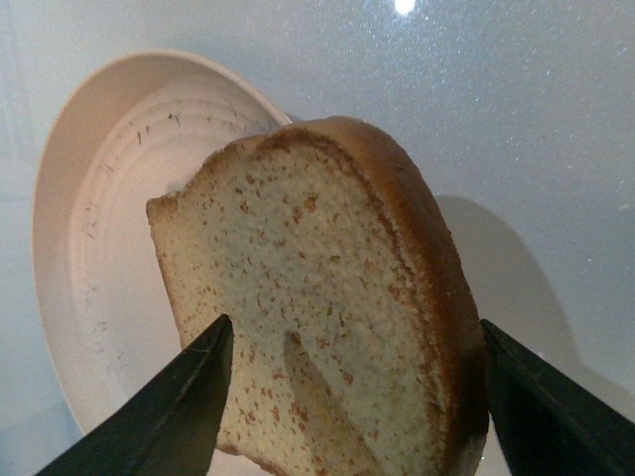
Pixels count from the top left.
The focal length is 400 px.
Looking through the camera, the point at x=179, y=394 is about 2.8 in away.
In camera coordinates, the bread @ x=317, y=297 has a depth of 4.0 in.
The distance between the camera and the point at x=531, y=452 comes out to 3.1 in.
From the camera's viewpoint, the farther of the point at x=324, y=409 and the point at x=437, y=57 is the point at x=437, y=57.
